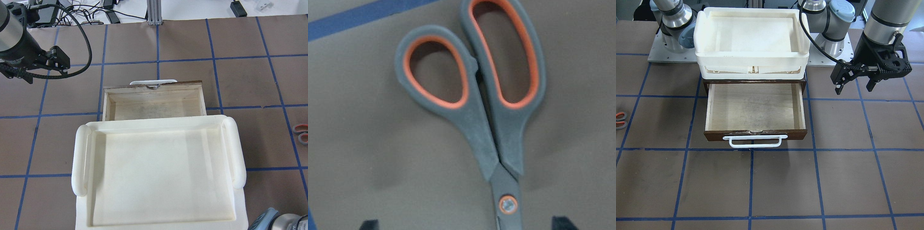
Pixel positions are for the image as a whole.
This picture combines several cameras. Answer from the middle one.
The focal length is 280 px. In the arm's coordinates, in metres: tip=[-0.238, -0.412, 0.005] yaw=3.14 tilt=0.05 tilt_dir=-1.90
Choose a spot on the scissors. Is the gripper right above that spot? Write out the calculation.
Scissors: pixel (490, 105)
Going straight down, the gripper lands at: (461, 213)
Offset right in the image ≈ 0.017 m
Offset up in the image ≈ 0.068 m
Image right, in the arm's axes = (cos(yaw), sin(yaw)) = (cos(3.14), sin(3.14)) = (-1.000, 0.002)
Image up, in the arm's axes = (-sin(yaw), cos(yaw)) = (-0.002, -1.000)
Move = offset right * image right + offset up * image up = 0.017 * (-1.000, 0.002) + 0.068 * (-0.002, -1.000) = (-0.017, -0.068) m
Goal = tip + move = (-0.238, -0.412) + (-0.017, -0.068) = (-0.255, -0.480) m
Length of the move = sqrt((-0.017)^2 + (-0.068)^2) = 0.070 m
Lined up (within 0.02 m)? 0.070 >= 0.02, so no
